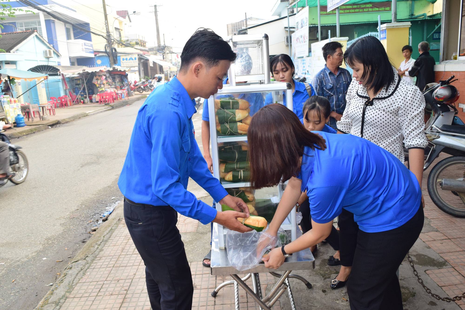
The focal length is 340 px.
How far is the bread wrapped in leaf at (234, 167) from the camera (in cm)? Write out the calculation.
Edges: (219, 168), (249, 165)
Actual size ~ 20.0 cm
Apparent size = sqrt((249 - 219)**2 + (168 - 165)**2) = 30 px
Depth = focal length * actual size / apparent size = 340 * 20.0 / 30 = 226.7 cm
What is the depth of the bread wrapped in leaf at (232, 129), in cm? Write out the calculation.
Edges: (216, 129), (248, 128)
Actual size ~ 20.3 cm
Apparent size = sqrt((248 - 216)**2 + (129 - 128)**2) = 32 px
Depth = focal length * actual size / apparent size = 340 * 20.3 / 32 = 215.7 cm
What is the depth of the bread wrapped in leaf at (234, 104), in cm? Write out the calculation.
Edges: (215, 103), (249, 104)
Actual size ~ 22.8 cm
Apparent size = sqrt((249 - 215)**2 + (104 - 103)**2) = 34 px
Depth = focal length * actual size / apparent size = 340 * 22.8 / 34 = 228.0 cm
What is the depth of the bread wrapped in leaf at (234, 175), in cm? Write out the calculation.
Edges: (222, 176), (249, 175)
Actual size ~ 17.8 cm
Apparent size = sqrt((249 - 222)**2 + (176 - 175)**2) = 27 px
Depth = focal length * actual size / apparent size = 340 * 17.8 / 27 = 224.1 cm
